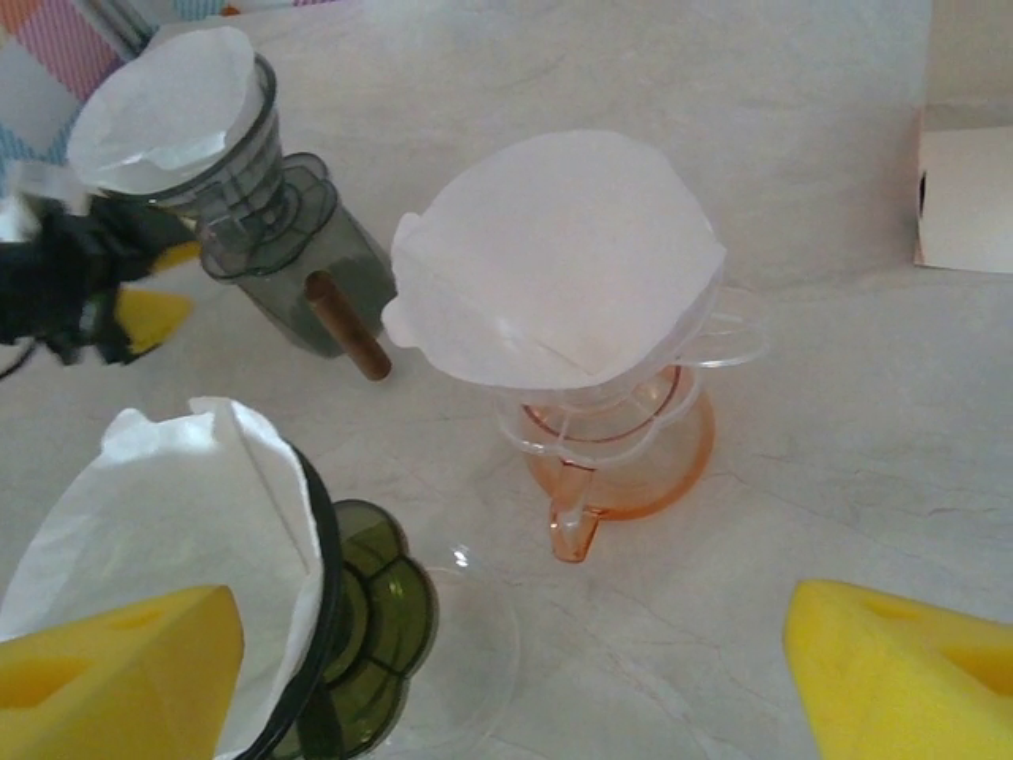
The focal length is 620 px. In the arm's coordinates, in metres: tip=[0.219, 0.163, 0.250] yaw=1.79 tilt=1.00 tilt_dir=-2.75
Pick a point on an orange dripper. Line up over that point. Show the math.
Orange dripper: at (621, 459)
Where the gripper would land: (640, 694)
Gap right in the picture: about 0.009 m (measured parallel to the ground, though from here the point appears left of the landing spot)
Gap up in the picture: about 0.083 m
Picture right, in the arm's axes = (cos(yaw), sin(yaw)) = (cos(1.79), sin(1.79)) = (-0.217, 0.976)
Picture up, in the arm's axes = (-sin(yaw), cos(yaw)) = (-0.976, -0.217)
Move = gap right * picture right + gap up * picture up = 0.009 * (-0.217, 0.976) + 0.083 * (-0.976, -0.217) = (-0.083, -0.009) m
Goal = tip + move = (0.219, 0.163) + (-0.083, -0.009) = (0.136, 0.154) m
Distance to move = sqrt((-0.083)^2 + (-0.009)^2) = 0.083 m
Lined up already (within 0.02 m)? 0.083 >= 0.02, so no
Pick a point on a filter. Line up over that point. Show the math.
Filter: at (553, 252)
Where the gripper would land: (640, 694)
Gap right in the picture: about -0.002 m
Gap up in the picture: about 0.137 m
Picture right, in the arm's axes = (cos(yaw), sin(yaw)) = (cos(1.79), sin(1.79)) = (-0.217, 0.976)
Picture up, in the arm's axes = (-sin(yaw), cos(yaw)) = (-0.976, -0.217)
Move = gap right * picture right + gap up * picture up = -0.002 * (-0.217, 0.976) + 0.137 * (-0.976, -0.217) = (-0.133, -0.032) m
Goal = tip + move = (0.219, 0.163) + (-0.133, -0.032) = (0.086, 0.131) m
Distance to move = sqrt((-0.133)^2 + (-0.032)^2) = 0.137 m
Lined up already (within 0.02 m)? 0.137 >= 0.02, so no
